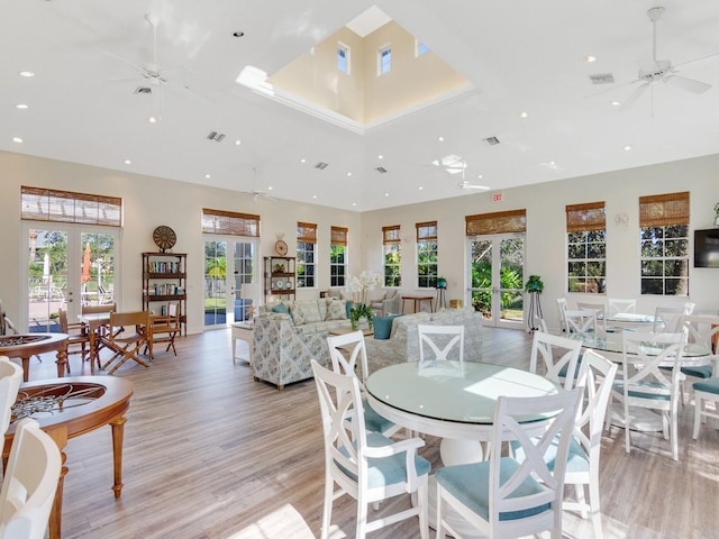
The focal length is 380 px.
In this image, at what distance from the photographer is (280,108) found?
6.35m

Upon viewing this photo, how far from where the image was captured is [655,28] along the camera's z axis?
3904mm

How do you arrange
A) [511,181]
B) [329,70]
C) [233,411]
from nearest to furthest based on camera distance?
[233,411]
[329,70]
[511,181]

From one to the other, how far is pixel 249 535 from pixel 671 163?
8839 mm

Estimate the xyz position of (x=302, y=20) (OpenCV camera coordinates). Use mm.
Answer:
(-618, -2712, 4105)

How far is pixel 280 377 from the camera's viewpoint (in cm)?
452

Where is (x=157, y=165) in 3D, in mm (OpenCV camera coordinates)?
(-4110, -2118, 7676)

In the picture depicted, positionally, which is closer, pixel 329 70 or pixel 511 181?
pixel 329 70

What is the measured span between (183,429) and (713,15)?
650cm

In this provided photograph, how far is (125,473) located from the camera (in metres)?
2.71

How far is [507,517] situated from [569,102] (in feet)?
19.8

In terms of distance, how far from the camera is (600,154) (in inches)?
281

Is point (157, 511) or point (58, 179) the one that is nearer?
point (157, 511)

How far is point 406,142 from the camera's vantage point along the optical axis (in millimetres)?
7793

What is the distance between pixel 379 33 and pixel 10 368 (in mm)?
8690

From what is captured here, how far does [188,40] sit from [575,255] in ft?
27.0

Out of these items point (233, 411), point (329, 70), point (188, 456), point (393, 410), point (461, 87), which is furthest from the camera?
point (329, 70)

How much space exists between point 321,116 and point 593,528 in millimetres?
6684

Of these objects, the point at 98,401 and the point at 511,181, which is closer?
the point at 98,401

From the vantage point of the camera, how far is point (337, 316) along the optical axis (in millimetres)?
6691

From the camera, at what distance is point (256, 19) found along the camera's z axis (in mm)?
4008

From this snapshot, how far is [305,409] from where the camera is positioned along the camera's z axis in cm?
392

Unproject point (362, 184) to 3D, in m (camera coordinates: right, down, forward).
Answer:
(0.08, -2.36, 10.49)
